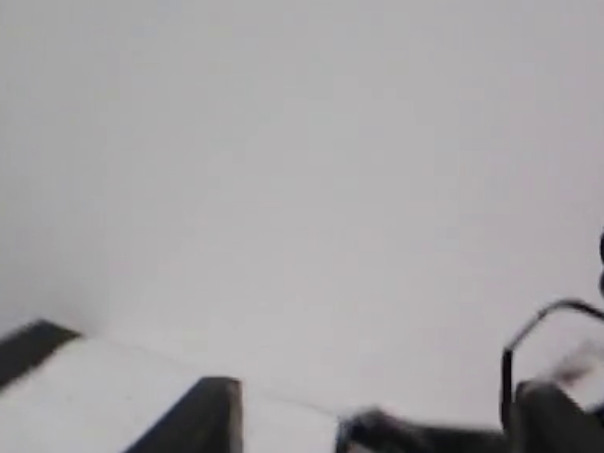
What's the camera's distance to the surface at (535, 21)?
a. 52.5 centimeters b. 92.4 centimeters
a. 52.5 centimeters
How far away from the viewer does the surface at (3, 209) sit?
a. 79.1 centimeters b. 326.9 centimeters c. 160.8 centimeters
a. 79.1 centimeters
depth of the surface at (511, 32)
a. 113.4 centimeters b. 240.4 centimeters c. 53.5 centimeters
c. 53.5 centimeters
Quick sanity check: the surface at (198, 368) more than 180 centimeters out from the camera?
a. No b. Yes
a. No
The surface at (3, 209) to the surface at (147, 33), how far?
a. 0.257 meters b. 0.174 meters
a. 0.257 meters
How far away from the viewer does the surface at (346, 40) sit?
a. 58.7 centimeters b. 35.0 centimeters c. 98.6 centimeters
a. 58.7 centimeters
